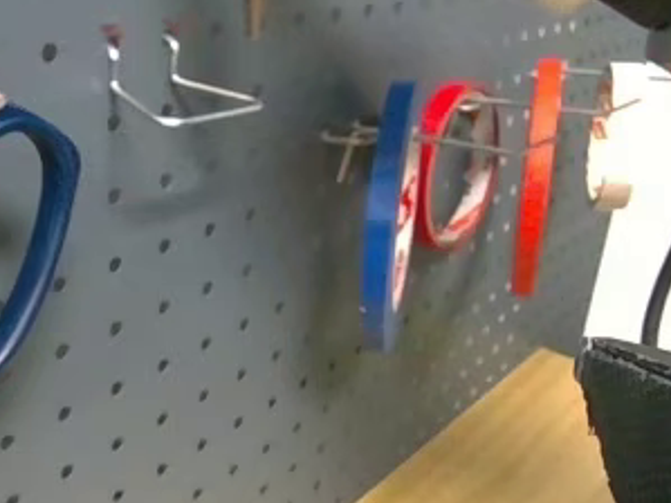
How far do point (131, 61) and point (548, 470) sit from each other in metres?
0.40

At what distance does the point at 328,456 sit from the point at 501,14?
0.801ft

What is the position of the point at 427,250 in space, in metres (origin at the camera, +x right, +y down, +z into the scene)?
(0.047, 0.000, 0.486)

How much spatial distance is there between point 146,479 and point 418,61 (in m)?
0.22

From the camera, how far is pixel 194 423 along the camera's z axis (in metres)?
0.35

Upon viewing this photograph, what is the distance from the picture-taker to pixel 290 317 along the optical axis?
391 mm

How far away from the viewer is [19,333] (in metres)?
0.21

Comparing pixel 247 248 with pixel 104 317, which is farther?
pixel 247 248

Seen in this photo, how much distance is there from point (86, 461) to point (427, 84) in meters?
0.24

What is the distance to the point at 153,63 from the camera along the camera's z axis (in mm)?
281

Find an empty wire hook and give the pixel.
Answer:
(178, 93)

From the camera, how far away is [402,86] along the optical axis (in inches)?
13.67

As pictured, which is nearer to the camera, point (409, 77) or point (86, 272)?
point (86, 272)

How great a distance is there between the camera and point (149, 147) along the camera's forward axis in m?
0.29

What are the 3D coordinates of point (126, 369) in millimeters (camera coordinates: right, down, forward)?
(-75, 42, 310)

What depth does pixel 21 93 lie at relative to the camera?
24.2 cm

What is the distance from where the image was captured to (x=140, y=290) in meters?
0.30

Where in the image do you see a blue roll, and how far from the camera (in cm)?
(389,212), 32.9 cm

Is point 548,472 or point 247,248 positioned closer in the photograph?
point 247,248
